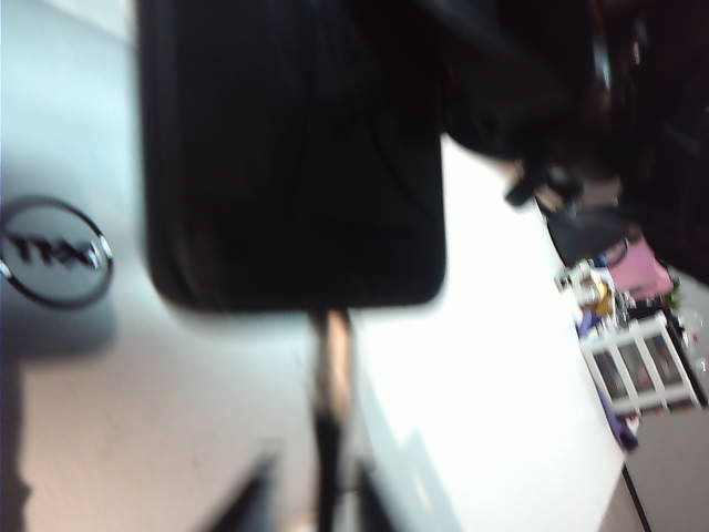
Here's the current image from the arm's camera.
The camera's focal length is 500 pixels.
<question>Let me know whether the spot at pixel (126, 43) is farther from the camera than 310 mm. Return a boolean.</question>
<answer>False</answer>
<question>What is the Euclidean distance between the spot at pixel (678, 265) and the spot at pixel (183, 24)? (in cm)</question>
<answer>20.4 cm</answer>
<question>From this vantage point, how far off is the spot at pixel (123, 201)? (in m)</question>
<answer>0.207 m</answer>
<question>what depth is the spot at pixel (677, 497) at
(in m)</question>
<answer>3.399 m</answer>
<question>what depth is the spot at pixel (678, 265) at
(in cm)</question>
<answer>20.6 cm</answer>
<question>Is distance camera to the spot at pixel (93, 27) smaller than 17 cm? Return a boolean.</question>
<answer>False</answer>
